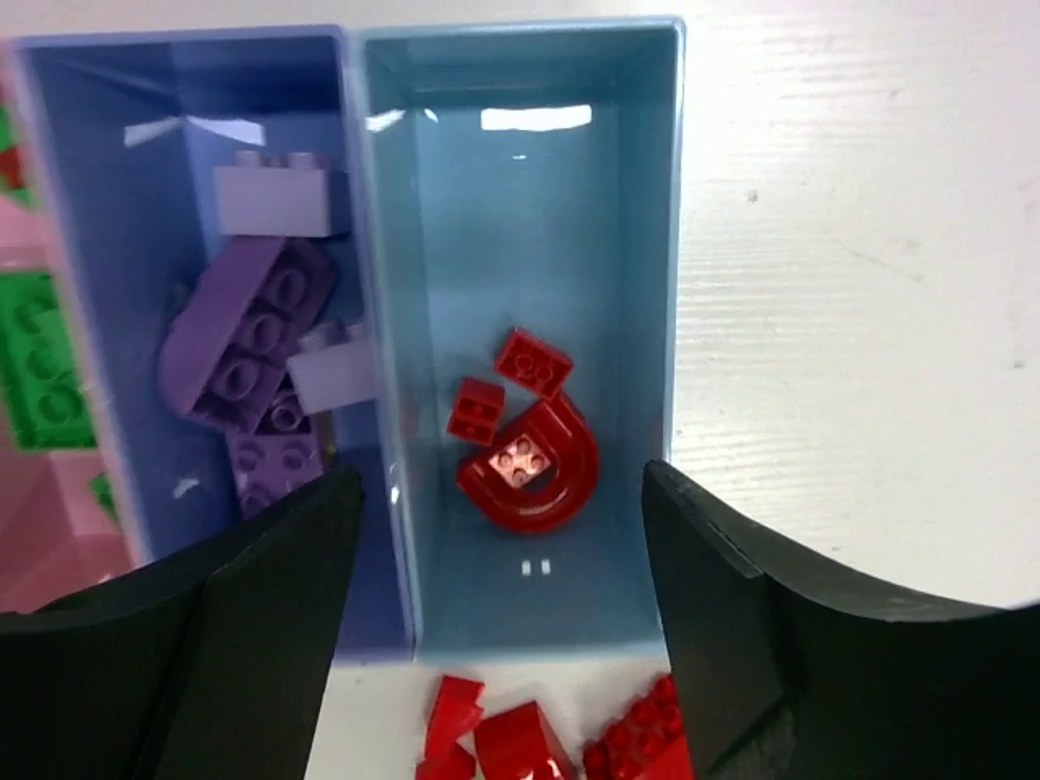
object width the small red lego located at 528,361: 1.7 cm.
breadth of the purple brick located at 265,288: 3.4 cm.
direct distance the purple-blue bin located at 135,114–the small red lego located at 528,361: 13.8 cm.
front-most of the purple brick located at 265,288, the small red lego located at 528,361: The purple brick.
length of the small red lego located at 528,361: 2.4 cm.
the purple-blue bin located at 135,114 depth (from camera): 17.9 cm.
